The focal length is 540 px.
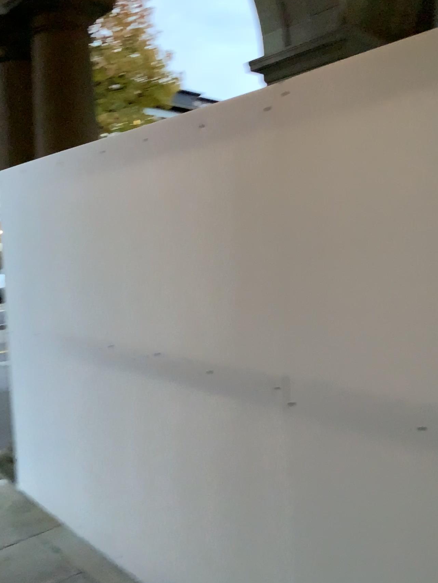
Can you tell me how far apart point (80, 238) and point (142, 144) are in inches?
28.5

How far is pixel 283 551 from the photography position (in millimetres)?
1953

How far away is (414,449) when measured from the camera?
5.03 ft

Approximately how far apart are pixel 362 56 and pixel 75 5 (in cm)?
236

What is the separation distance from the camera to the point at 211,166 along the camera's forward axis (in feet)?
6.85

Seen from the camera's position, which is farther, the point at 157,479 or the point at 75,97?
the point at 75,97

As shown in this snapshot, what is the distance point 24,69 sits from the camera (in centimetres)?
375

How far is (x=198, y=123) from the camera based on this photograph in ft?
6.96

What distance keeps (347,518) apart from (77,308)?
72.8 inches

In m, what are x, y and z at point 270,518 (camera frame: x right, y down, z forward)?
(0.19, 0.83, 1.99)

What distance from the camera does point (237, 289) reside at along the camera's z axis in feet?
6.66

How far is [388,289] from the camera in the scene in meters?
1.56

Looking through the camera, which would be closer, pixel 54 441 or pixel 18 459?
pixel 54 441

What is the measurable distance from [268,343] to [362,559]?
739mm

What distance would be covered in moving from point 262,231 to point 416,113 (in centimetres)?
65

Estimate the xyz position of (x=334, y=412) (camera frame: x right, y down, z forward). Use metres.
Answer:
(0.37, 0.39, 1.73)

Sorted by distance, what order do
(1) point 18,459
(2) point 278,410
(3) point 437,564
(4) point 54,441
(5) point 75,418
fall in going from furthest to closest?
(1) point 18,459 → (4) point 54,441 → (5) point 75,418 → (2) point 278,410 → (3) point 437,564

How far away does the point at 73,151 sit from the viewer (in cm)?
294

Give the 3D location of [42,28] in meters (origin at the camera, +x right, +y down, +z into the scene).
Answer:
(-1.14, -1.69, 3.49)

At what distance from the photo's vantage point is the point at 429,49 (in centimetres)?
140

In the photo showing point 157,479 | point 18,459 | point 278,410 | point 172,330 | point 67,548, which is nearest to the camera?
point 278,410

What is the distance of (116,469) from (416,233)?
2028 mm

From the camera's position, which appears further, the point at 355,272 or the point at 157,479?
the point at 157,479
